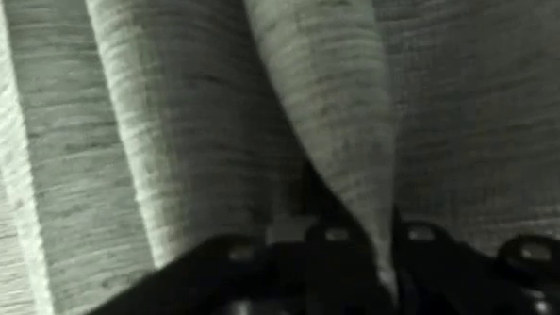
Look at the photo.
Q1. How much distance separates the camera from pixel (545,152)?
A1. Estimated at 0.168 m.

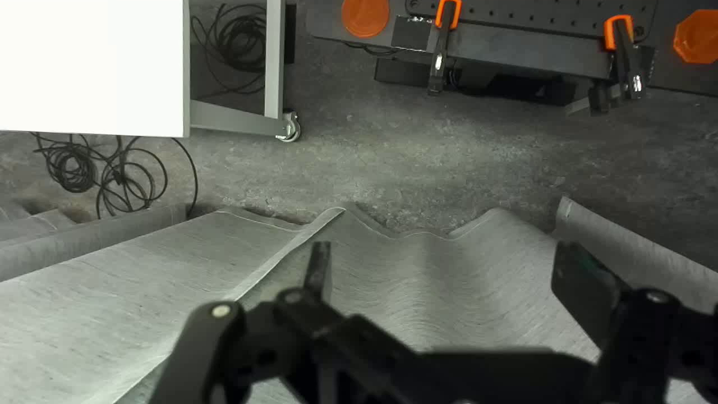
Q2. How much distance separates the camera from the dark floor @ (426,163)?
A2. Estimated at 1.496 m.

